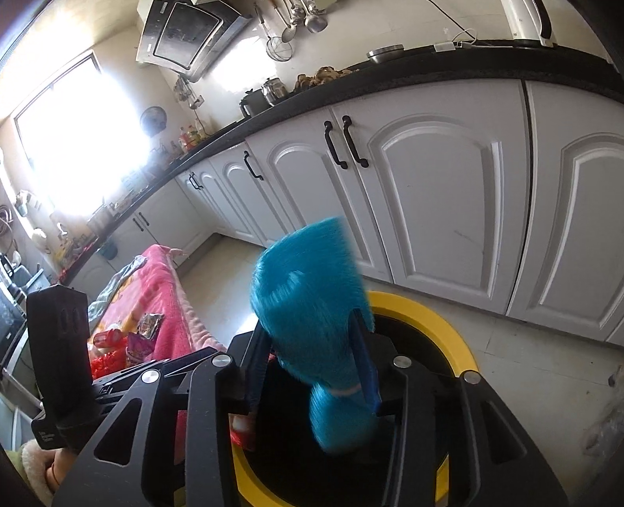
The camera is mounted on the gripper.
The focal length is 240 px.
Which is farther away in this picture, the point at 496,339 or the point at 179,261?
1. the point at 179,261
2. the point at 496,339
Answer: 1. the point at 179,261
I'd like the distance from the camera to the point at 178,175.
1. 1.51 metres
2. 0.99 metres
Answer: 1. 1.51 metres
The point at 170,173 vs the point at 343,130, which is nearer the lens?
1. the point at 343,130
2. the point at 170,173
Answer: 1. the point at 343,130
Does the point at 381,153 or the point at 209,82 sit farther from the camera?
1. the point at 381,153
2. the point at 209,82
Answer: 2. the point at 209,82
